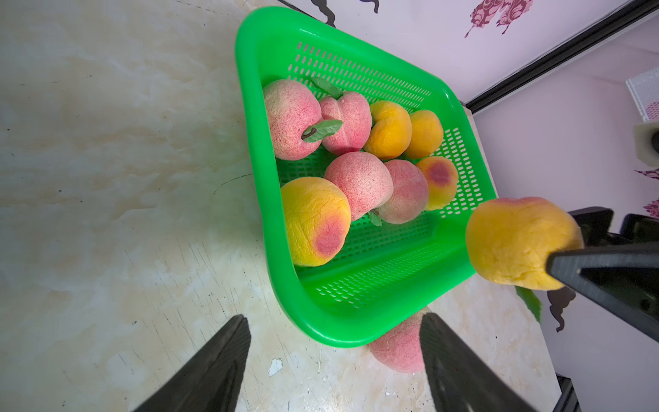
Gripper needs to face the loose pink peach at pixel <395, 351>. What's the shift across and up/down?
A: right by 0.063 metres, up by 0.140 metres
B: left by 0.063 metres, up by 0.140 metres
C: left by 0.063 metres, down by 0.140 metres
D: right by 0.063 metres, down by 0.140 metres
=> D
How far laterally do the gripper fingers have to travel to be aligned with the yellow-orange blushed peach at pixel <510, 242>?
A: left by 0.134 metres
B: right by 0.134 metres
=> B
How much approach distance remains between the fingertips and the yellow-orange blushed peach at pixel <510, 242>?
A: 0.078 metres
B: 0.120 metres
C: 0.033 metres
D: 0.051 metres
=> A
Tell me how much farther the gripper must advance to line up with the loose pink peach at pixel <395, 351>.
A: 0.026 metres
B: 0.076 metres
C: 0.045 metres
=> B
